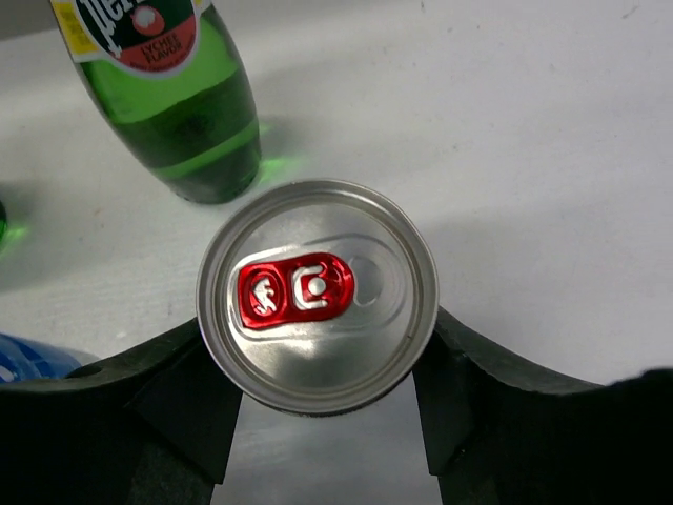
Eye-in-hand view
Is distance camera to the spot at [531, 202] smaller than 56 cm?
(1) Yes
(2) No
(1) Yes
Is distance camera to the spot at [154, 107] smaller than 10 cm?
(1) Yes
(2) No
(2) No
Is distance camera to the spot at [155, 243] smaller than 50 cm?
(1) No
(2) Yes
(2) Yes
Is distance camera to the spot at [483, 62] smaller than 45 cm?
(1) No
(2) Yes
(2) Yes
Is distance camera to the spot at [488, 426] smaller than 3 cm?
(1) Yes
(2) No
(2) No
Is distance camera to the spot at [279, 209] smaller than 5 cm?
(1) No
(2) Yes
(1) No
